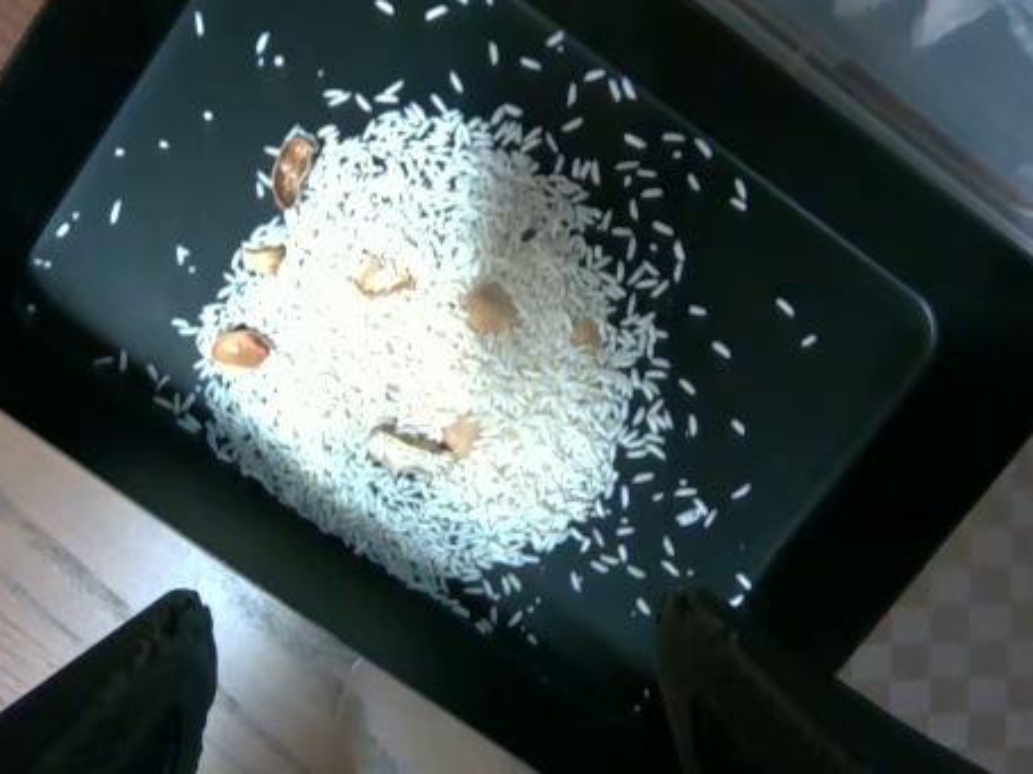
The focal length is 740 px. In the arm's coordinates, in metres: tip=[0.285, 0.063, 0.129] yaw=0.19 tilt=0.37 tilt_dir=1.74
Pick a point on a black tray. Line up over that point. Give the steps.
Black tray: at (834, 414)
Where the gripper would land: (423, 437)
Offset right in the picture: about 0.129 m
Offset up in the picture: about 0.009 m
Picture right, in the arm's axes = (cos(yaw), sin(yaw)) = (cos(0.19), sin(0.19)) = (0.982, 0.189)
Picture up, in the arm's axes = (-sin(yaw), cos(yaw)) = (-0.189, 0.982)
Move = offset right * picture right + offset up * picture up = 0.129 * (0.982, 0.189) + 0.009 * (-0.189, 0.982) = (0.125, 0.033) m
New position = tip + move = (0.285, 0.063) + (0.125, 0.033) = (0.410, 0.096) m
Length of the move = sqrt(0.125^2 + 0.033^2) = 0.129 m
Already lined up (within 0.02 m)? 0.129 >= 0.02, so no
